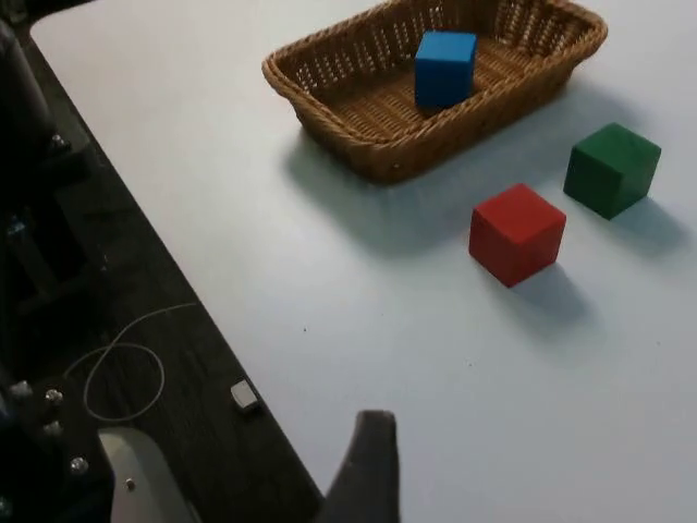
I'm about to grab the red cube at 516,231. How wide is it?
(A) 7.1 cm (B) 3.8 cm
A
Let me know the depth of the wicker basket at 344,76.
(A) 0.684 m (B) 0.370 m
A
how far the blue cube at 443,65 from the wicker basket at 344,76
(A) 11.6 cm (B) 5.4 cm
A
